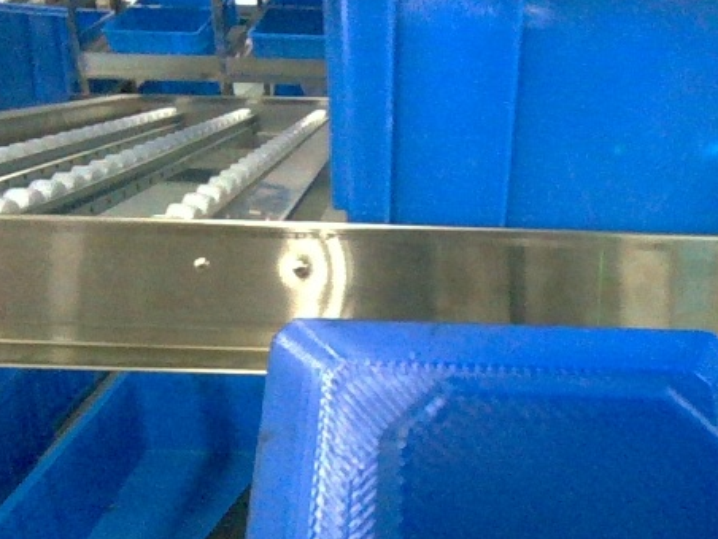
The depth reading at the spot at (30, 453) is 1033 millimeters.
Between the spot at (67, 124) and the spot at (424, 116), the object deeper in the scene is the spot at (67, 124).
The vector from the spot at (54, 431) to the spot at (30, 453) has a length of 78 millimeters.
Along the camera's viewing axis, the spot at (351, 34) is 338 millimeters out.
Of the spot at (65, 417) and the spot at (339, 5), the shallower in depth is the spot at (339, 5).
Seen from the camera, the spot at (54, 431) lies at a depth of 1109 millimeters.
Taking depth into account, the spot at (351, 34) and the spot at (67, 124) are 859 millimeters apart.
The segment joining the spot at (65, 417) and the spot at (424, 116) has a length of 1040 millimeters.
